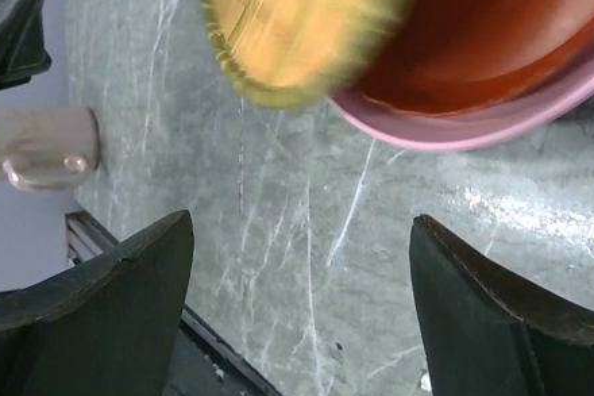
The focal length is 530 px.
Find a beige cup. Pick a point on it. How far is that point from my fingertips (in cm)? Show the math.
Where the fingertips would meet: at (297, 225), depth: about 14.9 cm
Beige cup: at (43, 149), depth: about 60.5 cm
Ahead = object depth - fingertip depth = 60.5 - 14.9 = 45.6 cm
Right of the fingertips: about -30.8 cm
Down from the fingertips: about -3.0 cm
Total distance = sqrt(ahead^2 + right^2 + down^2) = sqrt(45.6^2 + (-30.8)^2 + (-3.0)^2) = 55.1 cm
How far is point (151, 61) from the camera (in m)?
0.481
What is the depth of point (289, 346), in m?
0.334
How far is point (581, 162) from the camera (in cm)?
17.6
